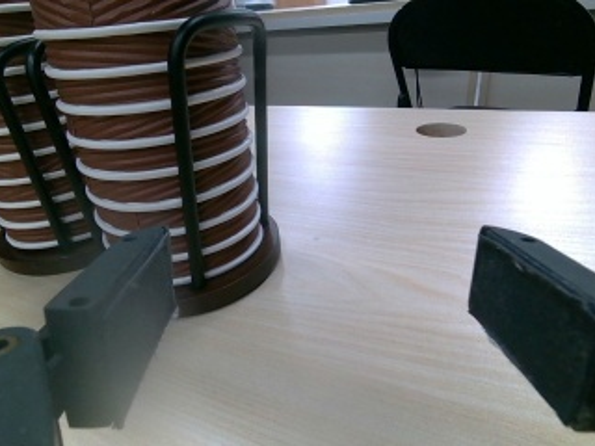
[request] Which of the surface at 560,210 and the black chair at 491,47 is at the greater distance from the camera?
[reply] the black chair at 491,47
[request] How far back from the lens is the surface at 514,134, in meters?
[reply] 0.398 m
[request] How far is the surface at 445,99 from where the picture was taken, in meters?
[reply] 1.491 m
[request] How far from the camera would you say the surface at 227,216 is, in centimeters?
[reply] 19.6 cm
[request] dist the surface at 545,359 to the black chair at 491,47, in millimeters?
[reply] 959 mm
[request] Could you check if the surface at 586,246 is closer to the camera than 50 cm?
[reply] yep
